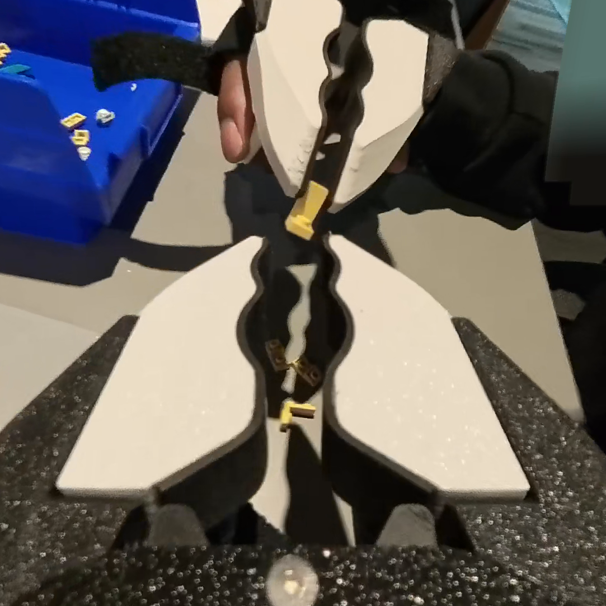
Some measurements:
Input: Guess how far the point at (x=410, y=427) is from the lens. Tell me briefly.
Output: That's 2.9 inches.
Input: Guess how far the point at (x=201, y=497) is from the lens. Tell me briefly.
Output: That's 2.7 inches.
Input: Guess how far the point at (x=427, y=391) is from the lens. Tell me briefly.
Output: That's 3.1 inches.
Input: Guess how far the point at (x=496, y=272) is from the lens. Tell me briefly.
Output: That's 12.0 inches.
